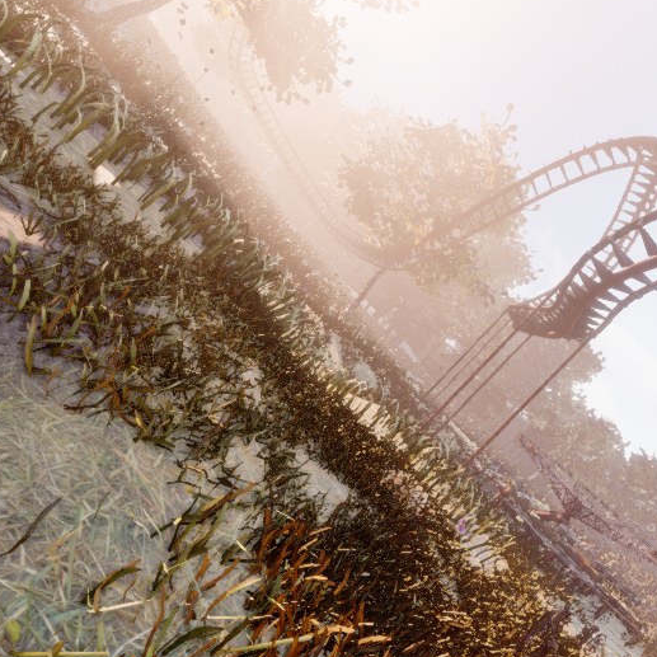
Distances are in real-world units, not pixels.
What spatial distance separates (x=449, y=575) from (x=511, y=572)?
5225 mm

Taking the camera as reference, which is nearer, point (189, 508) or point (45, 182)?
point (189, 508)

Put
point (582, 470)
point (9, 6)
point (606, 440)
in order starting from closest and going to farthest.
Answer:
point (9, 6) < point (582, 470) < point (606, 440)

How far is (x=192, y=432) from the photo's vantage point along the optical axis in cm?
360

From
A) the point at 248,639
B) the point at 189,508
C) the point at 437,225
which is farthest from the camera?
the point at 437,225

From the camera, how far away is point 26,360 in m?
2.51

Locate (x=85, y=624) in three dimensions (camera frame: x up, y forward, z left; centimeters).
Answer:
(-120, 166, 97)

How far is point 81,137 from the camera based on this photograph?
8.03m

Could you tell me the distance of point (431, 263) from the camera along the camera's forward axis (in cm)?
3741

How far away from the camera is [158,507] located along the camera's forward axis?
251 centimetres

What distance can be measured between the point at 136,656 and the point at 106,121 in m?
11.5

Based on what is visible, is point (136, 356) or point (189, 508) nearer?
point (189, 508)

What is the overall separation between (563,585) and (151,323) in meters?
19.9

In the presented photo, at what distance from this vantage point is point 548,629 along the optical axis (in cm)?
951

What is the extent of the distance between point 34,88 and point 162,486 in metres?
8.13

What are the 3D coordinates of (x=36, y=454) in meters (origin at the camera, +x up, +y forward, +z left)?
(-0.65, 2.16, 1.48)

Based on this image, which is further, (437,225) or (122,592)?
(437,225)

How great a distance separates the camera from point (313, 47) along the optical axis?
20.6 meters

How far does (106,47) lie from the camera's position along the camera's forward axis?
62.1 feet

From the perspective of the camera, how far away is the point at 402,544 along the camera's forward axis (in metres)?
6.82

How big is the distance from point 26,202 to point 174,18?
85581 mm

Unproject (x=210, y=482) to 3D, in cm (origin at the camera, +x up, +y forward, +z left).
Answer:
(-118, 311, 88)

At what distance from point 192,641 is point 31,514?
0.96 m
